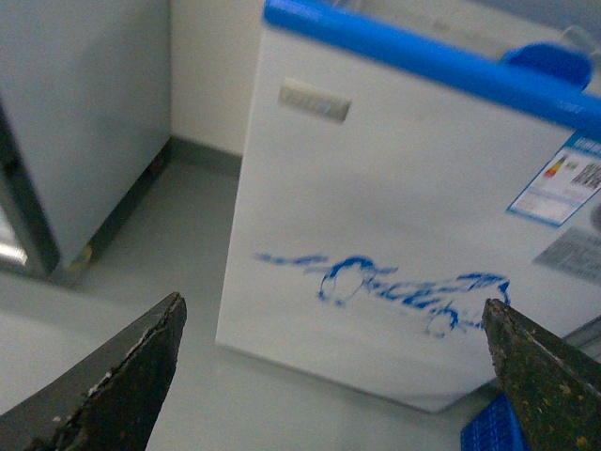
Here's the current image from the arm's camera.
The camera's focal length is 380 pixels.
* **jaw tips to the fridge at pixel 420,178 forward along the gripper's axis:** 0.262 m
* **the fridge at pixel 420,178 left or right of hand:** right
